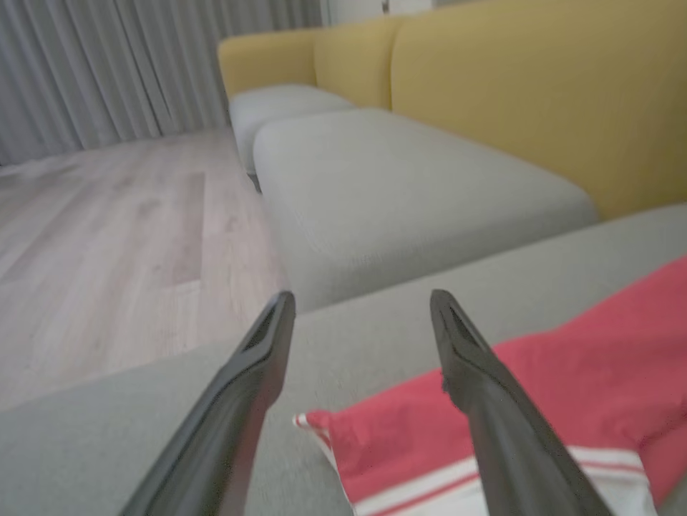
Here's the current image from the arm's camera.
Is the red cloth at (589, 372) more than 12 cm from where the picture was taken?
yes
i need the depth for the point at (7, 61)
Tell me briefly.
Close to 260 cm.
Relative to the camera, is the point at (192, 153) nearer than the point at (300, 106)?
no
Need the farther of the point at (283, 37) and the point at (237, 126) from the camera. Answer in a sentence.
I'd go with the point at (283, 37).
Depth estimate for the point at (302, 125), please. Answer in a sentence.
It's 121 cm away.
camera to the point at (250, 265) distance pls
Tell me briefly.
About 117 cm.
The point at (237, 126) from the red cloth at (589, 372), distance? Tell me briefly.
About 177 cm apart.
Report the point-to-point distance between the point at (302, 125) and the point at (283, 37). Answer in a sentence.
It comes to 157 cm.
